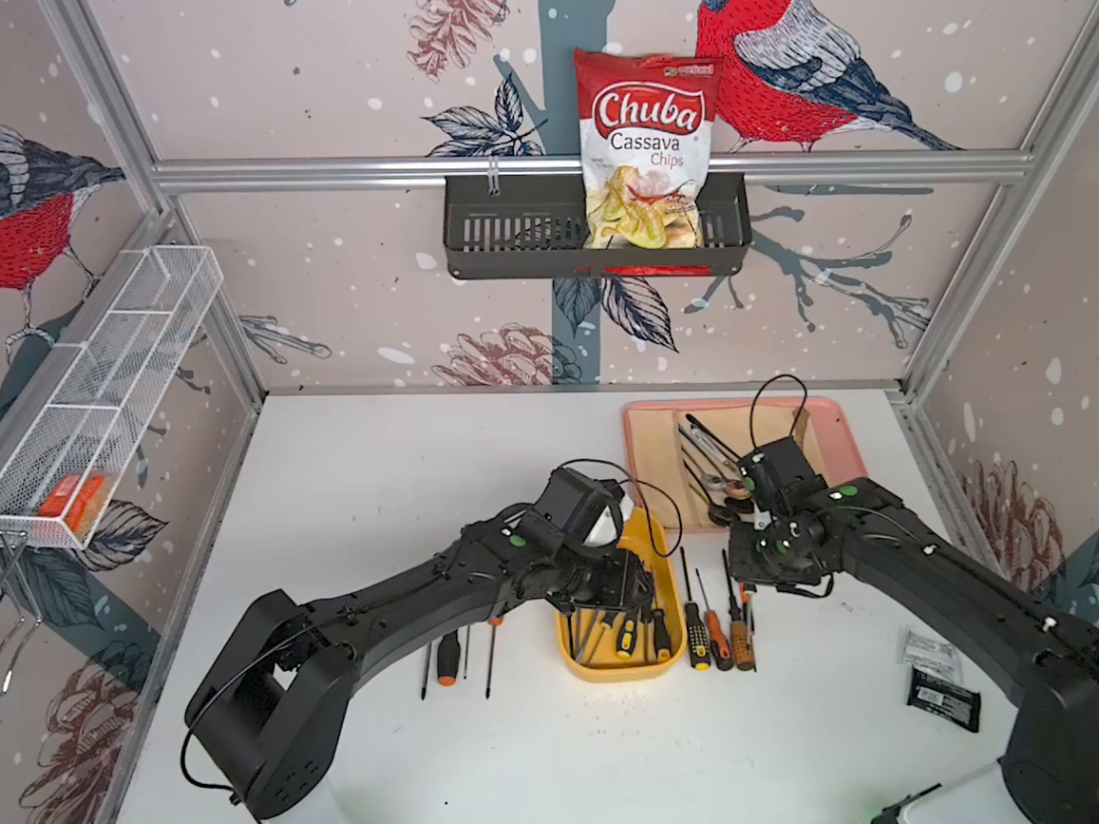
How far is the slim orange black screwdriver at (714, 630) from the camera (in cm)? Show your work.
Actual size ≈ 11.7 cm
Edges: (700, 590), (727, 671)
Size in pixels = sqrt((727 - 700)^2 + (671 - 590)^2) = 85 px
Focal length ≈ 690 px
Distance = focal length * actual size / size in pixels = 690 * 11.7 / 85 = 95.0 cm
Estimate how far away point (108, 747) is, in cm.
87.1
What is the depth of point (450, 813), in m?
0.808
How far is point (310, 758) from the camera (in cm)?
45.7
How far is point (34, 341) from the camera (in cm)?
77.1
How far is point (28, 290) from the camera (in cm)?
76.8
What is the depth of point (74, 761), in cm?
81.1
